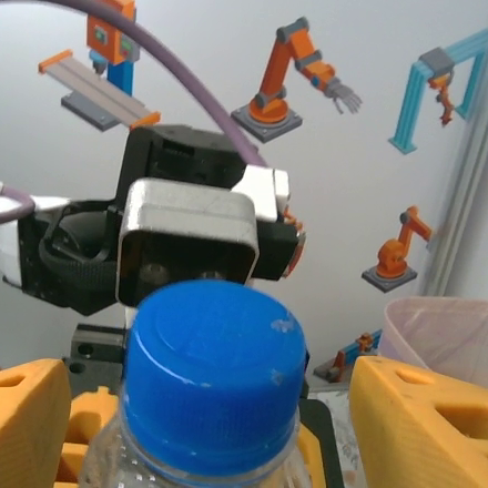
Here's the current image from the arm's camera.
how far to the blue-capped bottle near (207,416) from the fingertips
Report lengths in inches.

1.1 inches from the fingertips.

